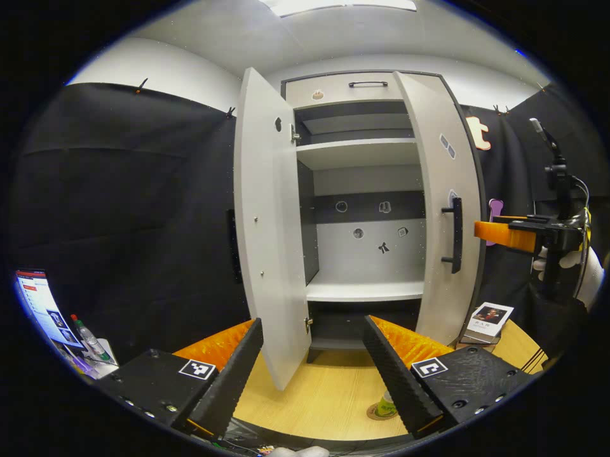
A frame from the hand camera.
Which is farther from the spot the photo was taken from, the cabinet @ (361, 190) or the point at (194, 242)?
Looks like the point at (194, 242).
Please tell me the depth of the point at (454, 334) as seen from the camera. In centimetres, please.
Roughly 37.3 cm from the viewpoint.
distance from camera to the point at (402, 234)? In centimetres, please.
About 69.1 cm from the camera.
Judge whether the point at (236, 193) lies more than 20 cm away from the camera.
Yes.
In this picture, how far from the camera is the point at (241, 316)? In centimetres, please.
108.4 cm, roughly.
